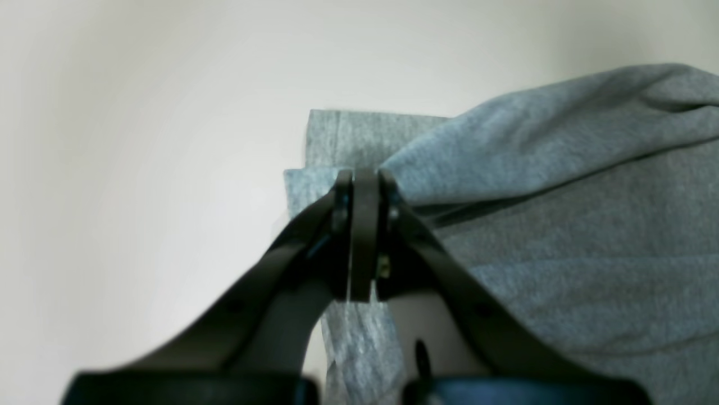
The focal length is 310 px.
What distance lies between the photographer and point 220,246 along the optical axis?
0.740 feet

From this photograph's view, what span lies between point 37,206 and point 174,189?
10.5 cm

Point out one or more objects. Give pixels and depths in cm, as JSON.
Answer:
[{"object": "T-shirt", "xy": [561, 197], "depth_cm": 20.0}]

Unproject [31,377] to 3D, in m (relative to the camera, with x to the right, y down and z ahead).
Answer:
(-0.242, 0.124, 0.214)

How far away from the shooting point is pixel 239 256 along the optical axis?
0.735 ft

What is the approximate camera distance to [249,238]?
226 millimetres

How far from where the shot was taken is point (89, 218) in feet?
0.749

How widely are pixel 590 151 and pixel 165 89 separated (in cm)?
32.0

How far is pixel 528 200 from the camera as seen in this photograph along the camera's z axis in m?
0.198

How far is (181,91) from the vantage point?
0.242m

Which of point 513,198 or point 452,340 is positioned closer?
point 452,340

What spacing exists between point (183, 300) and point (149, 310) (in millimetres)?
26

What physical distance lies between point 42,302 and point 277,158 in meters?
0.202

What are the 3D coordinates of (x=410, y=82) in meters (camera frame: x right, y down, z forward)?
(0.036, -0.097, 0.239)

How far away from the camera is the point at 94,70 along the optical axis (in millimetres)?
244

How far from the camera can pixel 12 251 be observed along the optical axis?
8.80 inches

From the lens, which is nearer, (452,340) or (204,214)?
(452,340)

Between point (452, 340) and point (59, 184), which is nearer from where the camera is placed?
point (452, 340)
